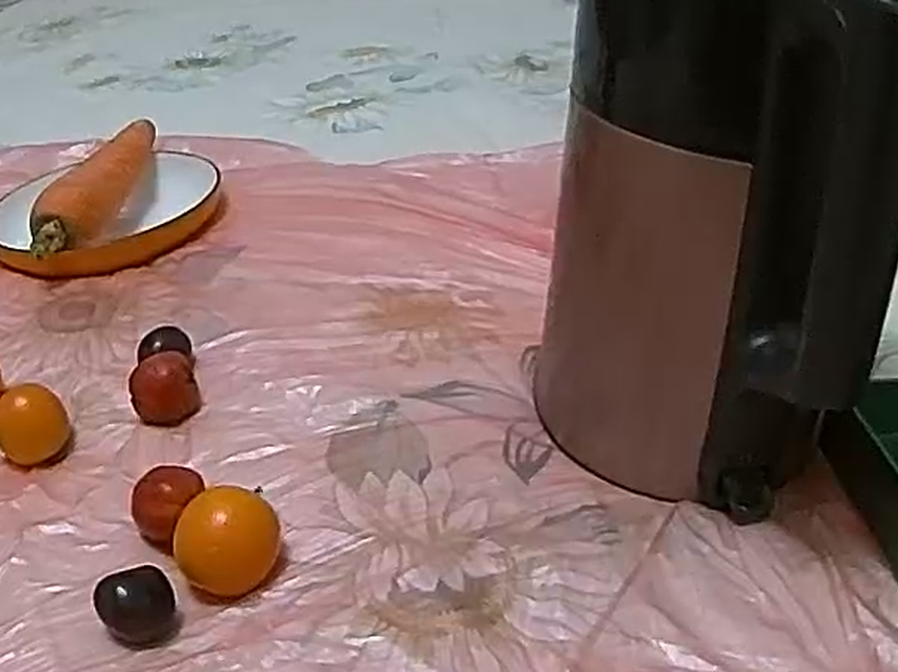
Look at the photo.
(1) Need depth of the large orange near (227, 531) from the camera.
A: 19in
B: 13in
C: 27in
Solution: B
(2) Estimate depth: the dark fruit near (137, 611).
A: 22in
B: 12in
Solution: B
